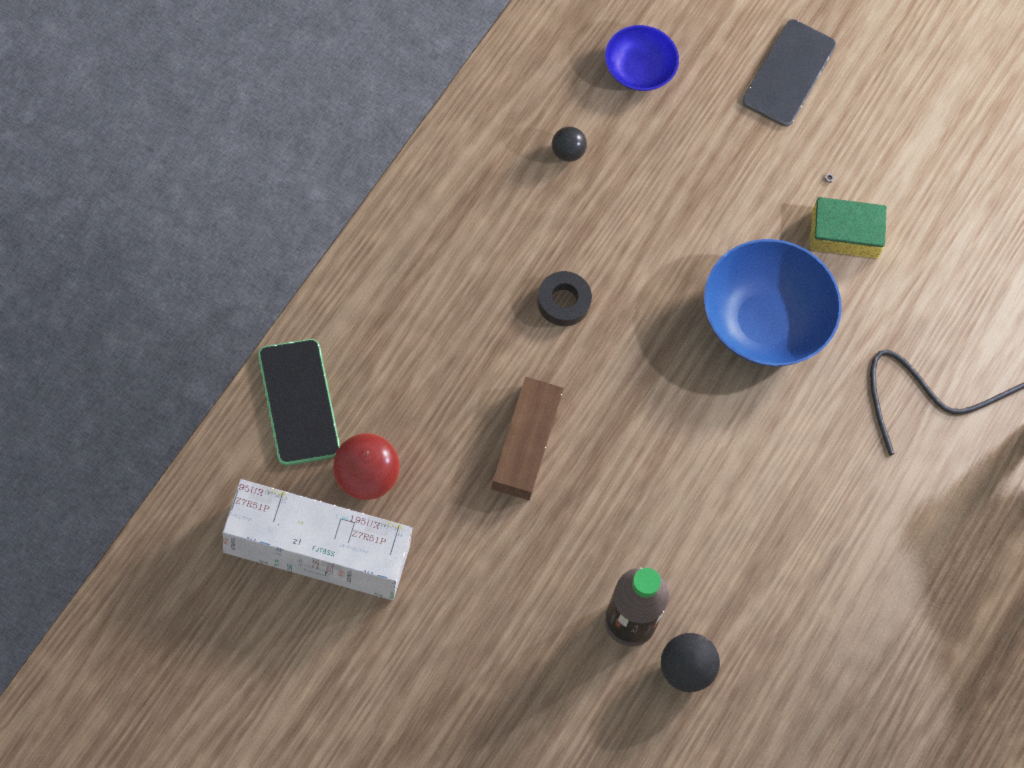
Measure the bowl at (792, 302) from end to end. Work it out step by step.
Physical span ≈ 16.1 cm
Edges: (705, 302), (840, 302)
Span in pixels = 840 - 705 = 135 px
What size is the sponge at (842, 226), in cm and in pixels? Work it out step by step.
Physical span ≈ 9.0 cm
Edges: (811, 223), (885, 232)
Span in pixels = sqrt((885 - 811)^2 + (232 - 223)^2) = 75 px
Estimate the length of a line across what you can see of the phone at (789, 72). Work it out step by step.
Physical span ≈ 6.8 cm
Edges: (766, 59), (812, 86)
Span in pixels = sqrt((812 - 766)^2 + (86 - 59)^2) = 53 px
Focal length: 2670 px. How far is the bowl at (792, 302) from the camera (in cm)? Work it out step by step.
Distance = focal length * physical span / span in pixels = 2670 * 16.1 / 135 = 318.4 cm
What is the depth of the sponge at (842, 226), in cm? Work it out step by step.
Distance = focal length * physical span / span in pixels = 2670 * 9.0 / 75 = 320.4 cm
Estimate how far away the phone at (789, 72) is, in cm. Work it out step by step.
Distance = focal length * physical span / span in pixels = 2670 * 6.8 / 53 = 342.6 cm
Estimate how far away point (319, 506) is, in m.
3.00
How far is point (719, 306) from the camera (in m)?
3.19
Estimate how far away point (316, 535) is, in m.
2.98
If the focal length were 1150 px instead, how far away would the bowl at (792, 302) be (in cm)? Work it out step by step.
Distance = focal length * physical span / span in pixels = 1150 * 16.1 / 135 = 137.1 cm
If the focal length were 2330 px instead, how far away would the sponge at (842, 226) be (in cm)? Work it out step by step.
Distance = focal length * physical span / span in pixels = 2330 * 9.0 / 75 = 279.6 cm
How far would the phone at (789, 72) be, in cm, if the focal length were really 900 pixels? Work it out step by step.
Distance = focal length * physical span / span in pixels = 900 * 6.8 / 53 = 115.5 cm
